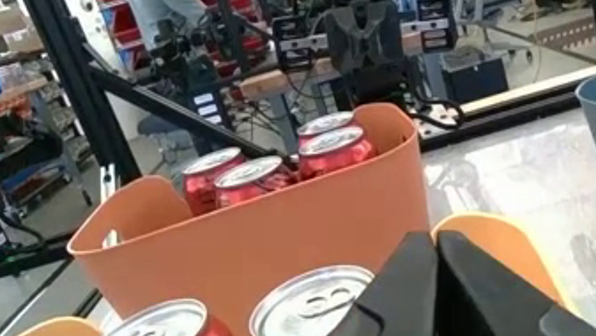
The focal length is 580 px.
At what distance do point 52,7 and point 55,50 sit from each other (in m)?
0.053

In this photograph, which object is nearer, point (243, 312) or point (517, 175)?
point (243, 312)

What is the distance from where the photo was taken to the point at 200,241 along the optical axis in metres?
0.425

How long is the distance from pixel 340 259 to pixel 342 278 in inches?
7.51

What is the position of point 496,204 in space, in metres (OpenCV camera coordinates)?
(0.191, 0.035, 0.532)

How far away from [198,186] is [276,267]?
0.142 metres

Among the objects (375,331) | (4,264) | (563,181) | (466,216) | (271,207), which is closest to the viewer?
(375,331)

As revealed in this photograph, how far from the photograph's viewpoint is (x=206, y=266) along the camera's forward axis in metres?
0.434

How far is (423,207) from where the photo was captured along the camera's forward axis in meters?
0.448

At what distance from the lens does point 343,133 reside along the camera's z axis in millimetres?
498

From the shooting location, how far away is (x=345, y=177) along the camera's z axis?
0.409m

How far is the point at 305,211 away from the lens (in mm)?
419

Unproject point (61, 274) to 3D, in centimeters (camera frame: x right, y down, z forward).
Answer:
(-30.0, 13.8, 78.9)

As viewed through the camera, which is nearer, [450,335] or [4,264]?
[450,335]

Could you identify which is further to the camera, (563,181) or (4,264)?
(4,264)

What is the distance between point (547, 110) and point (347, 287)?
1.920ft

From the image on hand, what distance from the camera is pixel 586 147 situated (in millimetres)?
580

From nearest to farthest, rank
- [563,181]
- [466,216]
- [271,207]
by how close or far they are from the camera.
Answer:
[466,216]
[271,207]
[563,181]

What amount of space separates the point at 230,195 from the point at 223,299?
83 mm

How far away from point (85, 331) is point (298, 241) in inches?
6.20

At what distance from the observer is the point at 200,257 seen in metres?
0.430

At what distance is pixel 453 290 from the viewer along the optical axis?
8.8cm

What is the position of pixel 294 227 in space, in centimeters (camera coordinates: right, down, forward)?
(-0.1, 4.3, 42.4)
